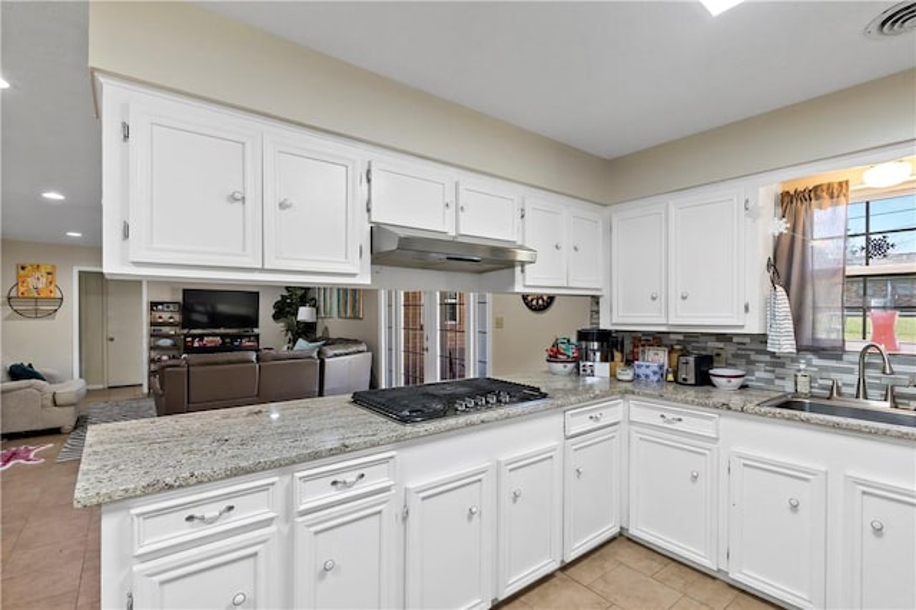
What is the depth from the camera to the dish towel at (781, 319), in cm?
234.0
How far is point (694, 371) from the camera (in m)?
2.625
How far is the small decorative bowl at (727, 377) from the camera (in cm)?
250.5
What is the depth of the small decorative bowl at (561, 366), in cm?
305.1
